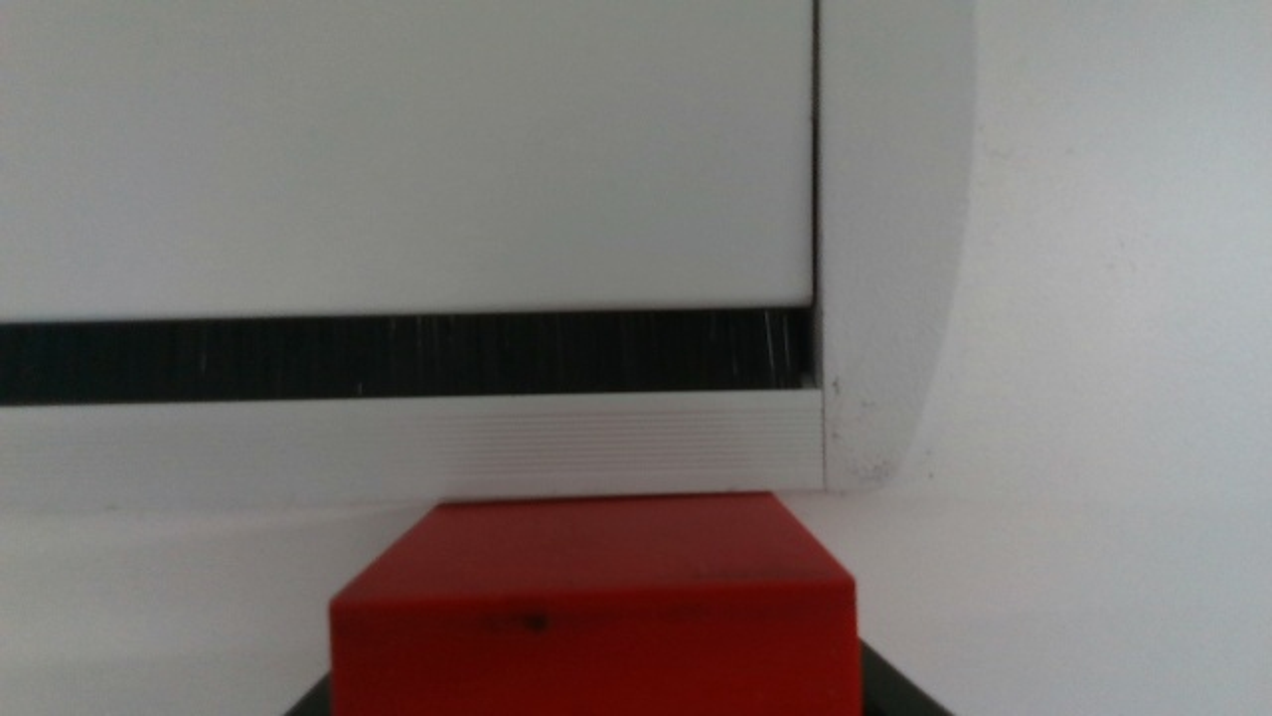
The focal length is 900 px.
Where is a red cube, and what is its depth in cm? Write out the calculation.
Location: (599, 605)
Edges: (330, 604), (855, 604)
Apparent size = 855 - 330 = 525 px
Actual size ≈ 5.9 cm
Distance from the camera = focal length × actual size / apparent size = 900 × 5.9 / 525 = 10.1 cm
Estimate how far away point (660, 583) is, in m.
0.102
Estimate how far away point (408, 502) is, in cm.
15.9
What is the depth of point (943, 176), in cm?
15.1
